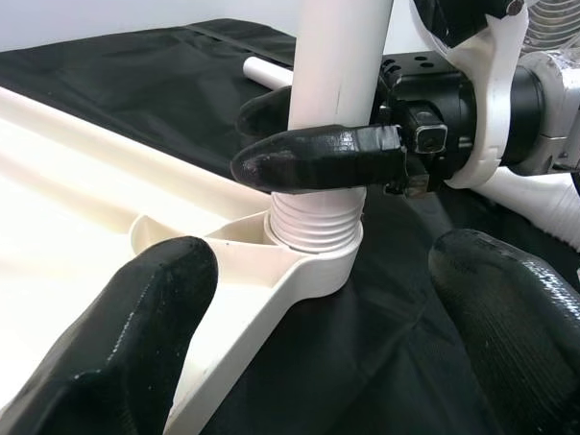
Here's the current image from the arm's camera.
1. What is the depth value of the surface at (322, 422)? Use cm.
approx. 16.7 cm
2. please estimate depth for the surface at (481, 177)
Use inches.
approx. 6.7 in
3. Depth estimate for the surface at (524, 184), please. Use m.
approx. 0.279 m
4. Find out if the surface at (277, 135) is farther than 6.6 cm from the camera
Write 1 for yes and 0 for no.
1
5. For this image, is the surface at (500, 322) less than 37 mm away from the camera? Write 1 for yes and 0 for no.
0
